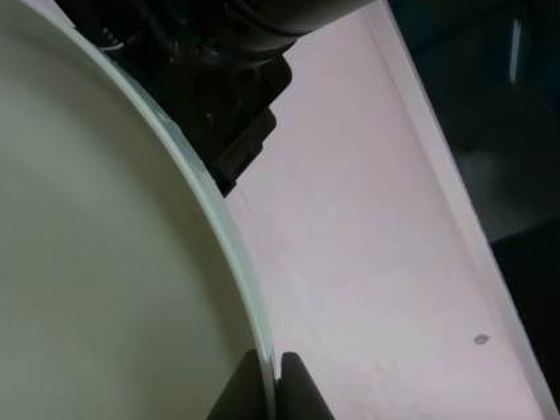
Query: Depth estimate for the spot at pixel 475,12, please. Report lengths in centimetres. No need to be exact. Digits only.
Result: 111
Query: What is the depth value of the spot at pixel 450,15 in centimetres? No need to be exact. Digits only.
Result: 111
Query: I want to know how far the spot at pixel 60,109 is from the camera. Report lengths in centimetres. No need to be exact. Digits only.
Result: 10
